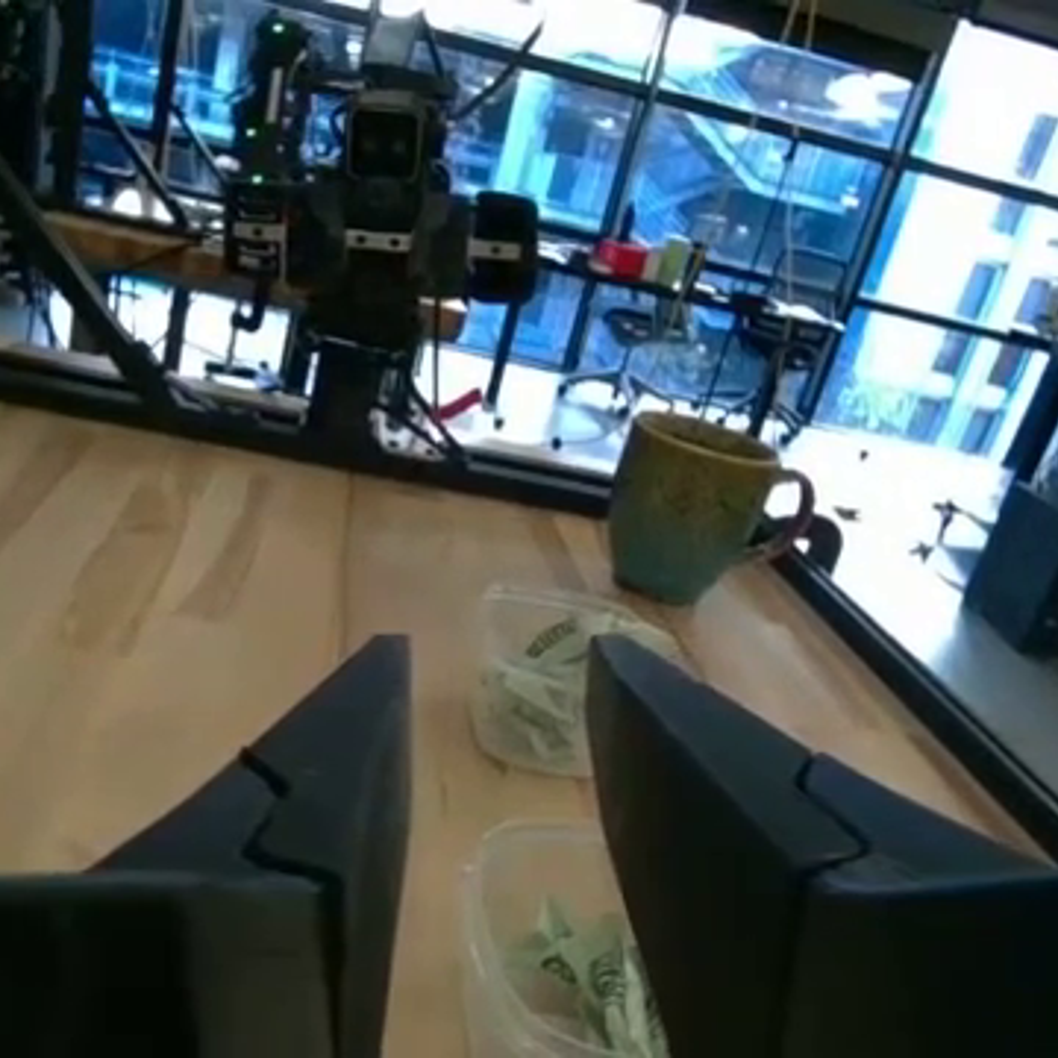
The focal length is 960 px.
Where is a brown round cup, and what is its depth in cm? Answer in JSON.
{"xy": [695, 506], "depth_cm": 61.1}
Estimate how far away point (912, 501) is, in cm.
441.0
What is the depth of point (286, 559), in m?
0.579
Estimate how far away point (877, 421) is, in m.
4.691
